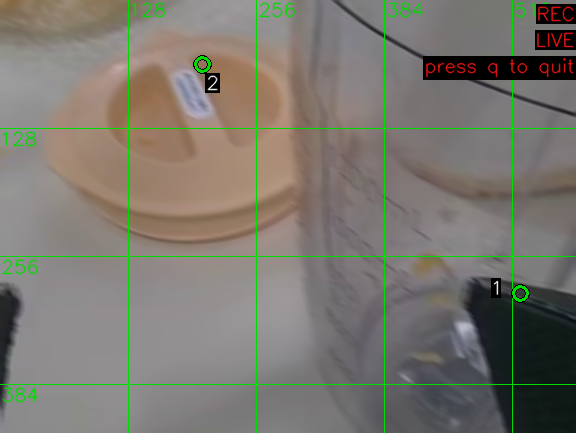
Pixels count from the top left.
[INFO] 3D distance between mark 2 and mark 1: 27 cm
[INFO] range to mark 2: 34 cm
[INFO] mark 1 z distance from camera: 9 cm
